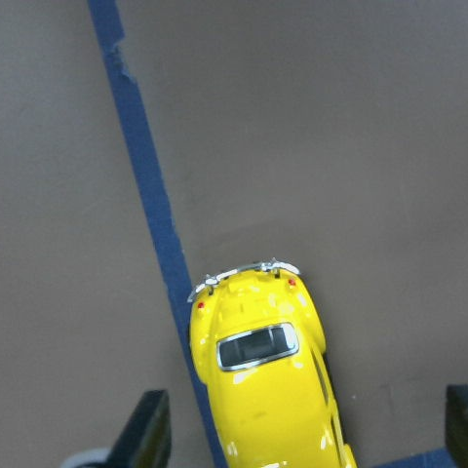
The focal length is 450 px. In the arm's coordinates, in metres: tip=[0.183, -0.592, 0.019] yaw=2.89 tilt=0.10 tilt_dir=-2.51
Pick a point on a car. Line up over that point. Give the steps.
Car: pixel (256, 338)
Spot straight below the gripper: (304, 397)
Error right in the image ≈ -0.016 m
Error up in the image ≈ 0.024 m
Image right, in the arm's axes = (cos(yaw), sin(yaw)) = (cos(2.89), sin(2.89)) = (-0.969, 0.249)
Image up, in the arm's axes = (-sin(yaw), cos(yaw)) = (-0.249, -0.969)
Move = error right × image right + error up × image up = -0.016 × (-0.969, 0.249) + 0.024 × (-0.249, -0.969) = (0.010, -0.027) m
New position = tip + move = (0.183, -0.592) + (0.010, -0.027) = (0.193, -0.619) m
Length of the move = √(0.010² + (-0.027)²) = 0.029 m
Lined up before the move (within 0.02 m)? 0.029 ≥ 0.02, so no
